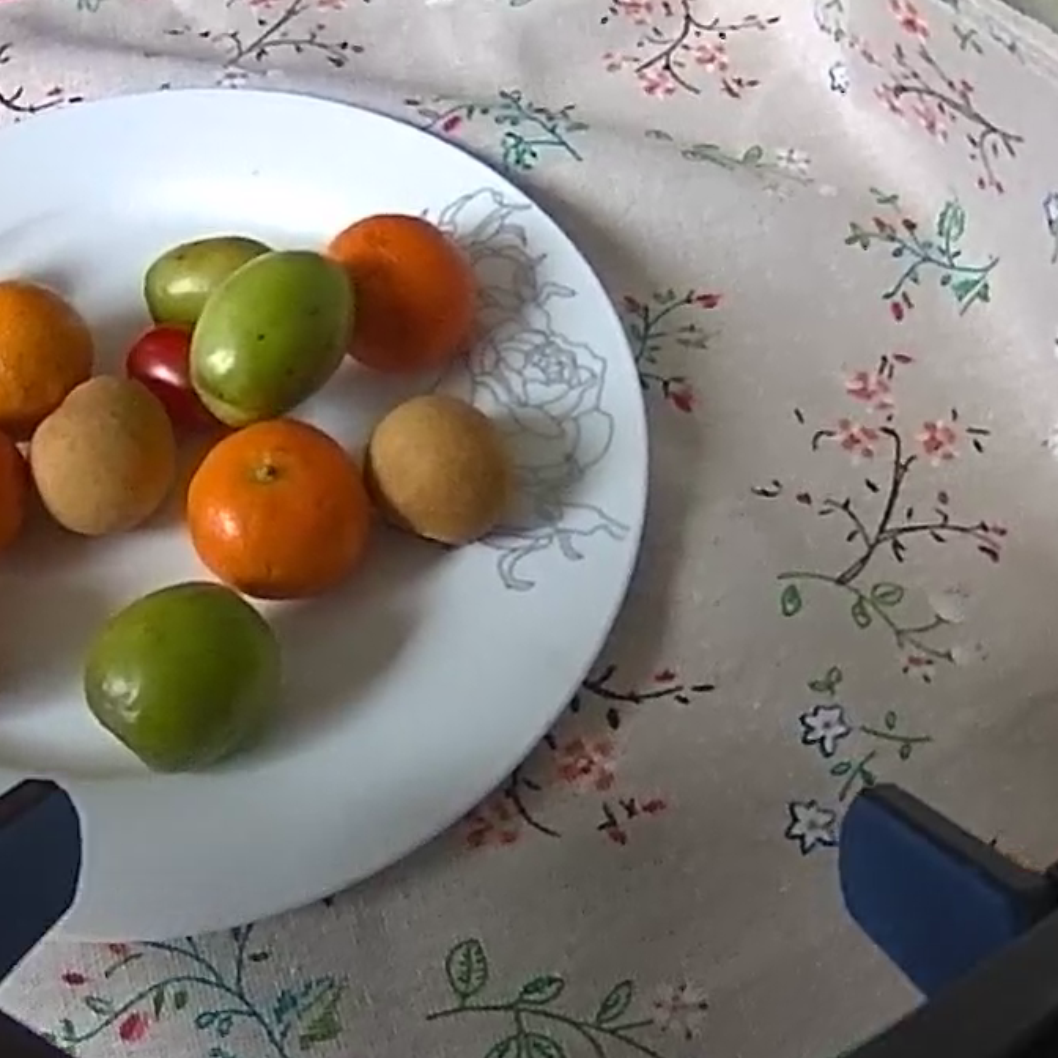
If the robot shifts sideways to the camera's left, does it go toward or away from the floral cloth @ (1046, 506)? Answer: away from
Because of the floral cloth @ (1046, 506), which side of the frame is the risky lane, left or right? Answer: right
